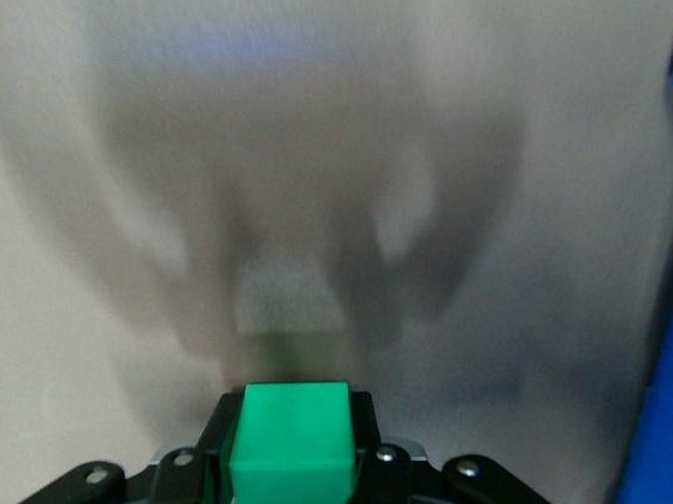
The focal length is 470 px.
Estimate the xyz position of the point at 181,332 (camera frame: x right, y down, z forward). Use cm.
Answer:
(-4.9, 2.5, 14.5)

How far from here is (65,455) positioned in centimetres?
16.4

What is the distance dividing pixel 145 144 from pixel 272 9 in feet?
0.15

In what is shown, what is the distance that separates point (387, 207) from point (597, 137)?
0.200 ft

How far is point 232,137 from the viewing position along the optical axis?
120 mm

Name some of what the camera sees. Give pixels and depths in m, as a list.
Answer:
- green cube [294, 457]: 0.128 m

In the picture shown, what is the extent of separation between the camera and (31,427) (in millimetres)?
157

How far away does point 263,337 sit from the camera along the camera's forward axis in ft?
0.49

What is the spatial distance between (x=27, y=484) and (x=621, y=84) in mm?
234

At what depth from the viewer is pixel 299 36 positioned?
111 mm

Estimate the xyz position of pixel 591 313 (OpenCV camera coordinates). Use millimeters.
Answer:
(84, 20, 155)

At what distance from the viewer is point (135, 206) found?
0.13 meters

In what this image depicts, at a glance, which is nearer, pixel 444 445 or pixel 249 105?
pixel 249 105

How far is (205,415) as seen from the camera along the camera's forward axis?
0.16m

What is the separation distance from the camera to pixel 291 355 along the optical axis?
0.500 ft

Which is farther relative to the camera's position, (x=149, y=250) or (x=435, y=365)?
(x=435, y=365)

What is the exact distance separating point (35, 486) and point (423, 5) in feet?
0.67

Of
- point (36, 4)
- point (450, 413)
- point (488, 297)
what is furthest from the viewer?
point (450, 413)
